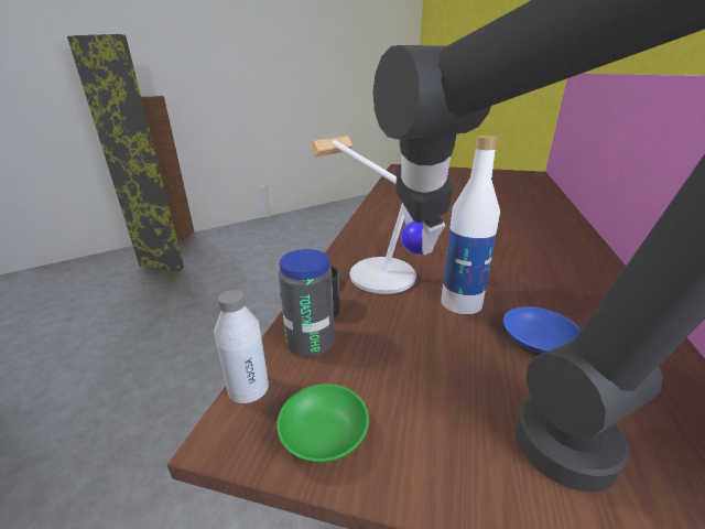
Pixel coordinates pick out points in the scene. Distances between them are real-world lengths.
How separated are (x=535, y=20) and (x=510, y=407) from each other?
0.429 m

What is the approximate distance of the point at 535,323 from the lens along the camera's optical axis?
0.626m

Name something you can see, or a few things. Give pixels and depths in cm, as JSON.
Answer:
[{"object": "bottle", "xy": [472, 235], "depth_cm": 59.4}, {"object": "jar", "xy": [306, 301], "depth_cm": 51.4}, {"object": "bowl", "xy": [539, 328], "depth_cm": 61.8}]

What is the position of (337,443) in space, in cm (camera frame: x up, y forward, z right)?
(-21.0, 43.0, -1.7)

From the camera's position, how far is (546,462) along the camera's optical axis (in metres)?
0.387

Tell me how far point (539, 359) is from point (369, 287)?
0.383 meters

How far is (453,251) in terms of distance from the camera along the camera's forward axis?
62.8 cm

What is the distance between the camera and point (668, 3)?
0.710 ft

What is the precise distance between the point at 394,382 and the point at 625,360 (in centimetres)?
28.1

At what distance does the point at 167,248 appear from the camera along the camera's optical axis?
252.6 centimetres

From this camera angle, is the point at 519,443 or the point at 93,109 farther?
the point at 93,109

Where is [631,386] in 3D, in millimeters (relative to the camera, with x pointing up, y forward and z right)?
(-111, 333, 254)

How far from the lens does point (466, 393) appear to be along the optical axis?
0.500 meters

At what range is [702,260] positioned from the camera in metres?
0.253

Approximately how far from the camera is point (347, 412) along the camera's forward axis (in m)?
0.464

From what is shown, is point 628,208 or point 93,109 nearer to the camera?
point 628,208

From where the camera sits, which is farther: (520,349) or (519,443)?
(520,349)

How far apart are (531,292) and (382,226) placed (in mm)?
446
